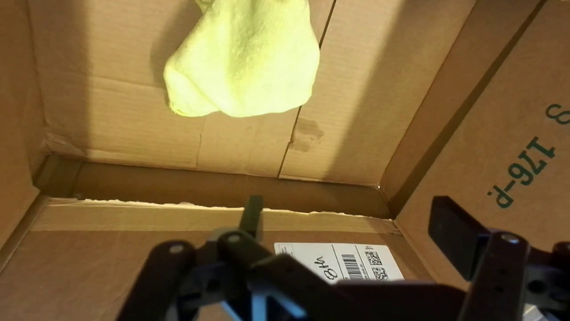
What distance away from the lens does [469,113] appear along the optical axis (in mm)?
384

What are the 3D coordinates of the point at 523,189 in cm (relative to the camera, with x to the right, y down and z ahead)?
(22.7, 2.6, 31.4)

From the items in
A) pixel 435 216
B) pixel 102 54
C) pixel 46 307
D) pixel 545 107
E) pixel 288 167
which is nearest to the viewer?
pixel 435 216

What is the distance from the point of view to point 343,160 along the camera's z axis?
541 millimetres

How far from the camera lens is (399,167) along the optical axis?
1.685 ft

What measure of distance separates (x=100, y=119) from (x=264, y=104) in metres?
0.200

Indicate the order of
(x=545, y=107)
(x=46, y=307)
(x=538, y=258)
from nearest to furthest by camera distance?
1. (x=538, y=258)
2. (x=46, y=307)
3. (x=545, y=107)

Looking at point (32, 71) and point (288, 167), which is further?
point (288, 167)

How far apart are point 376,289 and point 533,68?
33.5 cm

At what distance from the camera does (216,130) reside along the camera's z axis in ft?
1.494

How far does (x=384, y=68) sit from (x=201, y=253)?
399 millimetres

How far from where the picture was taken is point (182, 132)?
435 mm

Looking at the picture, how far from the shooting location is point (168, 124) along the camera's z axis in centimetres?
41.9

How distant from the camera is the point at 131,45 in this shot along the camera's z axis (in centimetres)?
34.3

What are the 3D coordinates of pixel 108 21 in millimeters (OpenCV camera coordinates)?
(-176, -139, 322)

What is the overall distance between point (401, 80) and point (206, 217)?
32.1 centimetres

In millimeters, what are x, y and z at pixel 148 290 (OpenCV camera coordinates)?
(-38, 35, 89)

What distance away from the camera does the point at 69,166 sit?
39.8 cm

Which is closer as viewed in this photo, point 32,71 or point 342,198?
point 32,71

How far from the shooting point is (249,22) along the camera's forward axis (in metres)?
0.303

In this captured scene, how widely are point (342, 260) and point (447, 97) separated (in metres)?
0.252

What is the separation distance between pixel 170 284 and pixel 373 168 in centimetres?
50.6
